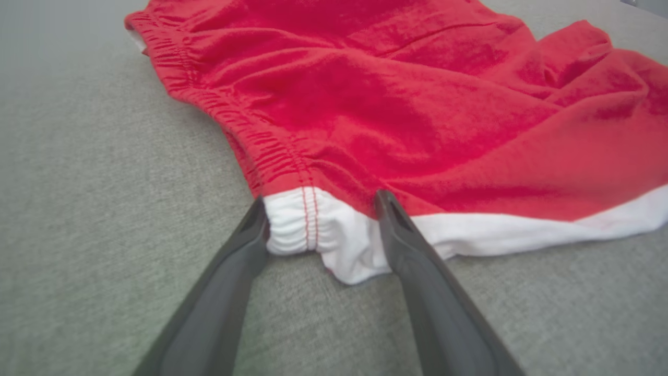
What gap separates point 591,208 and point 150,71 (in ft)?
0.848

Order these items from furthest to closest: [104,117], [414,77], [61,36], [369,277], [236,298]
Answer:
[61,36], [104,117], [414,77], [369,277], [236,298]

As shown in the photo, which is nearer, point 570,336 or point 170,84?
point 570,336

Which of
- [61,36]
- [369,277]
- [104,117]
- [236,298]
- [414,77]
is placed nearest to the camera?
[236,298]

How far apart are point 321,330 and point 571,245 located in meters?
0.109

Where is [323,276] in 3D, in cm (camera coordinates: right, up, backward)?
(-0.3, -3.4, -9.2)

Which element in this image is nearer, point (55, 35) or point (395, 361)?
point (395, 361)

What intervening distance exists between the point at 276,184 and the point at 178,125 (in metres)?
0.082

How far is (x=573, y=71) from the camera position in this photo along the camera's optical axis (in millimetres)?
131

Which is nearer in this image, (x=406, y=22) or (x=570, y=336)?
(x=570, y=336)

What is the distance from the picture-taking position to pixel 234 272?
6.8 centimetres

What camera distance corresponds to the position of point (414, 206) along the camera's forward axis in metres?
0.100

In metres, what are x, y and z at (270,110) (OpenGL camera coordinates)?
(-0.030, 0.035, -0.123)

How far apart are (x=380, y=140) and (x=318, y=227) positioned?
0.049 meters

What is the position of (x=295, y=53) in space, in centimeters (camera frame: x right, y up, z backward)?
(-1.9, 6.4, -12.5)

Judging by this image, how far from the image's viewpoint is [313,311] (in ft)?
0.281

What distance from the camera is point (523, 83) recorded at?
126 mm

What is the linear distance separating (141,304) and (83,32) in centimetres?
29.3

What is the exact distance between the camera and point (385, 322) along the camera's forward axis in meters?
0.085

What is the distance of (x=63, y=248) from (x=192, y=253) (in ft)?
0.172

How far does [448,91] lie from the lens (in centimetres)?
11.4

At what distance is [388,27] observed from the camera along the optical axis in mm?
141

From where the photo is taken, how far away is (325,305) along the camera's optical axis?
87 millimetres
